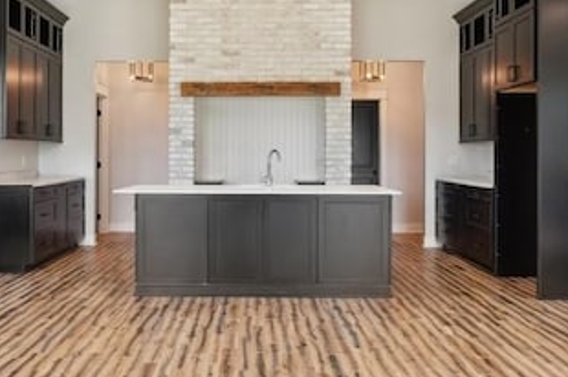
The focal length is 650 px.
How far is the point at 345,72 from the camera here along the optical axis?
784 cm

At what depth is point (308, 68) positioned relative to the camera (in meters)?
7.83

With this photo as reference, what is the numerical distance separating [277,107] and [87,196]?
2908 mm

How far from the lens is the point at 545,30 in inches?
210

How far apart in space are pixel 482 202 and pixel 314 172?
2069 mm

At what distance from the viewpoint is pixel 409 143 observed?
33.2 ft

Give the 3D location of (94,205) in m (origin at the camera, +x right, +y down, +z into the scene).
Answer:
(-2.59, 0.23, 8.78)

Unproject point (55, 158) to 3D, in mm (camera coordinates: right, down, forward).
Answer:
(-3092, -418, 8664)

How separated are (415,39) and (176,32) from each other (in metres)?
3.19

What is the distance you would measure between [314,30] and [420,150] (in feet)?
10.6

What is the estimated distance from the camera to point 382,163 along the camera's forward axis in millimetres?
10090

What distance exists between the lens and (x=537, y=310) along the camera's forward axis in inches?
205

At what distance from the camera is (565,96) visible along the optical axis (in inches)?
211

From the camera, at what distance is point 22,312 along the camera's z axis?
504cm

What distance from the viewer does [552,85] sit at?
535 centimetres

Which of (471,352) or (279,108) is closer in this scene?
(471,352)

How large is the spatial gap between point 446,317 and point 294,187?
169 centimetres

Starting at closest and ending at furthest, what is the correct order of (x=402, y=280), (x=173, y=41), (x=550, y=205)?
1. (x=550, y=205)
2. (x=402, y=280)
3. (x=173, y=41)

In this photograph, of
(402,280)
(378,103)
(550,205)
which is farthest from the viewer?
(378,103)

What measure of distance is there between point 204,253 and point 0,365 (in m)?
2.11

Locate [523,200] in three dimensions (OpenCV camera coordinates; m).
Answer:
(2.41, 0.11, 6.59)

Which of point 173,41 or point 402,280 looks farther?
point 173,41

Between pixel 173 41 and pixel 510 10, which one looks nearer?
pixel 510 10
